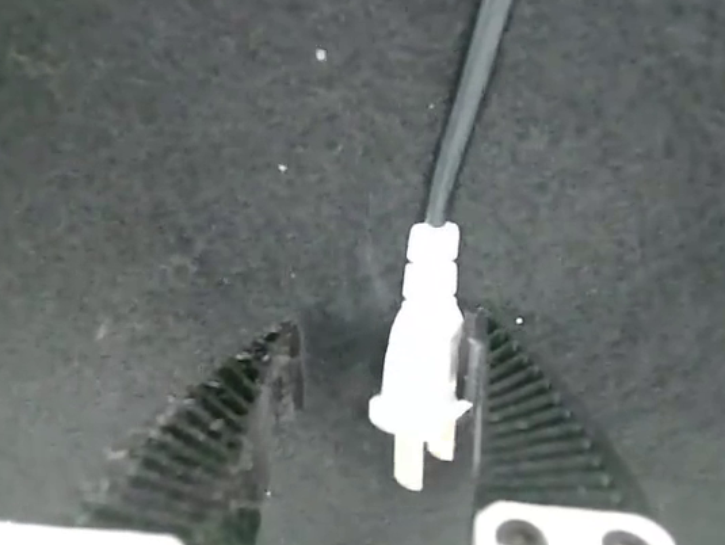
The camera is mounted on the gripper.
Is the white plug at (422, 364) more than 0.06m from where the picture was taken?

yep

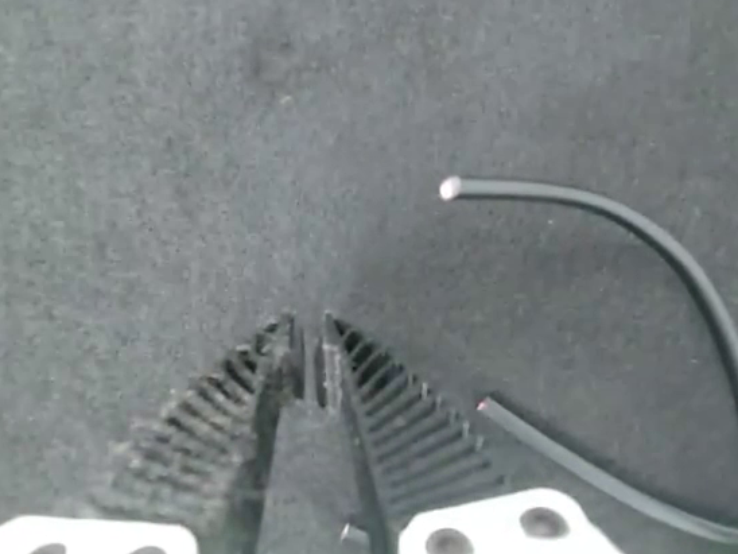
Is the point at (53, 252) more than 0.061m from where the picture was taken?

yep

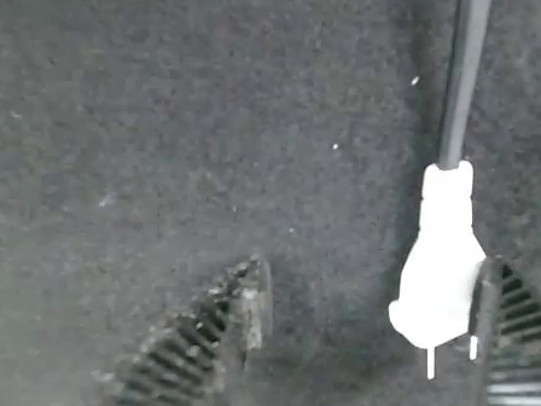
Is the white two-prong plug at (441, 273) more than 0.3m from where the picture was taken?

nope

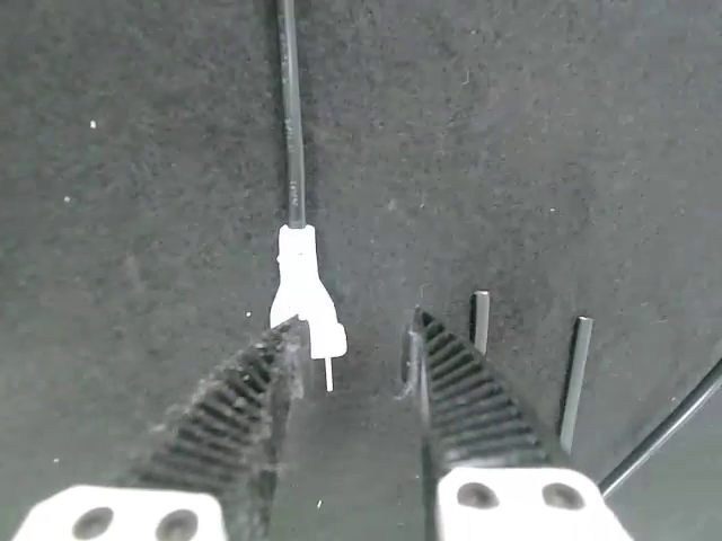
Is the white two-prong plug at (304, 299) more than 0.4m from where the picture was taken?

nope

